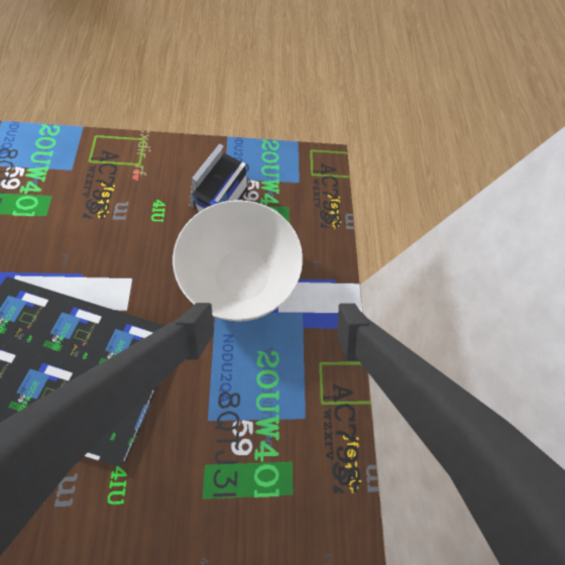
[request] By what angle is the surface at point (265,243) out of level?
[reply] Approx. 46 deg
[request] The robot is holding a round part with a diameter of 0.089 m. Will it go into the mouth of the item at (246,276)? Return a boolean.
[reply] True
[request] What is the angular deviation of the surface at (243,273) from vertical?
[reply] Approx. 90 deg
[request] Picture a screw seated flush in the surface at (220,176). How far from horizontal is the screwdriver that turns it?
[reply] Approx. 90 deg
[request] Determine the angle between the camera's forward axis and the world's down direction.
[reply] Approx. 18 deg
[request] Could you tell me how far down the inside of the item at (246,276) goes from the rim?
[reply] Approx. 0.067 m
